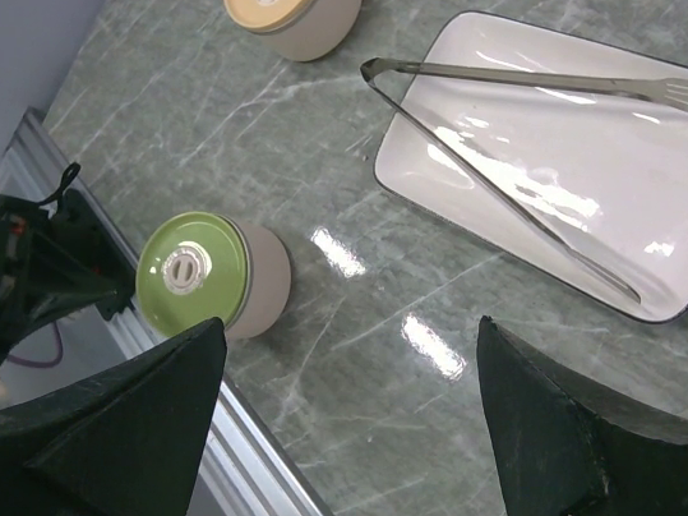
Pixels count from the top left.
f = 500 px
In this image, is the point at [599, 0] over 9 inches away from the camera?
yes
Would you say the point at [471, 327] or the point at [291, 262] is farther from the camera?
the point at [291, 262]
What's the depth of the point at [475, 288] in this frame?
15.3 inches
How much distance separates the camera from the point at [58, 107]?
29.4 inches
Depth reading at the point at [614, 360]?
13.0 inches
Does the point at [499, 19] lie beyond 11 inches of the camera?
yes
